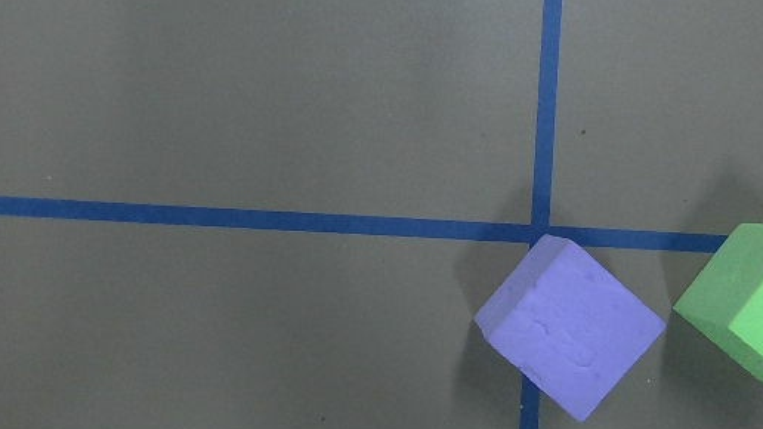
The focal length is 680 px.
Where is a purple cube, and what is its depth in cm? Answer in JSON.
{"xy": [562, 320], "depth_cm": 30.9}
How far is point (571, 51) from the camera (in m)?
0.37
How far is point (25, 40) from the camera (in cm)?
36.0
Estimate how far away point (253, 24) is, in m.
0.36
